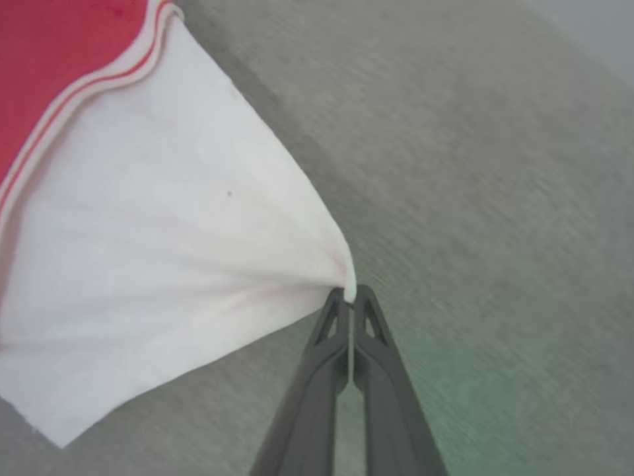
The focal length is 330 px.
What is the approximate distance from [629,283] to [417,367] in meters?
0.100

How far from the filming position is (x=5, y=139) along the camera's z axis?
0.125 m

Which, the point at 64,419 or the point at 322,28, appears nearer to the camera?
the point at 64,419

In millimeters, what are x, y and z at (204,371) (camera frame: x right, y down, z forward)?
(-40, 48, 121)

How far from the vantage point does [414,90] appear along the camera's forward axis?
0.140 metres

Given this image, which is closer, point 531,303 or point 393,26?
point 531,303

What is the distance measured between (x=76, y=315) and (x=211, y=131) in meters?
0.078

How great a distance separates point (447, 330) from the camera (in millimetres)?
122

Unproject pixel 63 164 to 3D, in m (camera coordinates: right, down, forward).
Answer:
(-0.091, -0.026, 0.124)

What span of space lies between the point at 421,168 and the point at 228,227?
0.260ft

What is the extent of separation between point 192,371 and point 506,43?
197 millimetres

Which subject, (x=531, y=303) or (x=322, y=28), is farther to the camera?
(x=322, y=28)

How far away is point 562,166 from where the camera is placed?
0.135 m

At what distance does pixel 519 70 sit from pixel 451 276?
4.14 inches

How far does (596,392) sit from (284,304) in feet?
0.419

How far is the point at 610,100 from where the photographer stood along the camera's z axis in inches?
5.67

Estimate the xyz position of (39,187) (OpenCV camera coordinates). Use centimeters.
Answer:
(-9.9, -1.8, 12.3)

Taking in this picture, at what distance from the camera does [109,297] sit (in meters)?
0.116

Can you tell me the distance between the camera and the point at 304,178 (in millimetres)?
115

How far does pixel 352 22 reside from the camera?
0.480ft

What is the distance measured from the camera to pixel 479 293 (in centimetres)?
12.4
